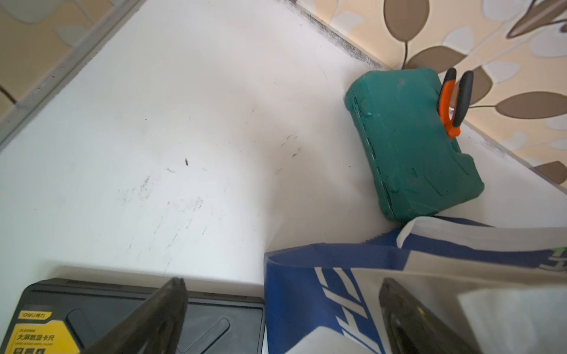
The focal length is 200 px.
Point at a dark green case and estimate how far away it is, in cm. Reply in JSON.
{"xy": [426, 176], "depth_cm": 31.7}
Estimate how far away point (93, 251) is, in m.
0.23
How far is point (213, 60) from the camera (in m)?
0.33
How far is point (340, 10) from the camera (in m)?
0.40
